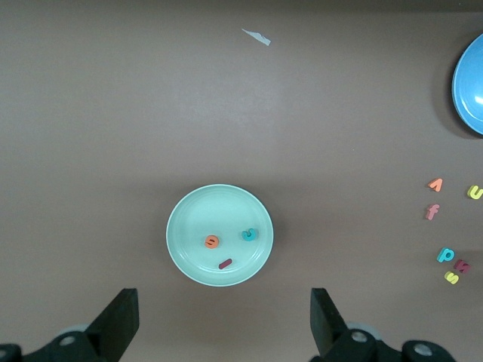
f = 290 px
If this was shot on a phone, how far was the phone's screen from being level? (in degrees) 9 deg.
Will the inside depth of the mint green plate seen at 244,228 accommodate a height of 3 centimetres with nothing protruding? No.
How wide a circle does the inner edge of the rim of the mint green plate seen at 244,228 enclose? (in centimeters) 19 centimetres.
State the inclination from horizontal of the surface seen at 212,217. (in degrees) 1 deg.
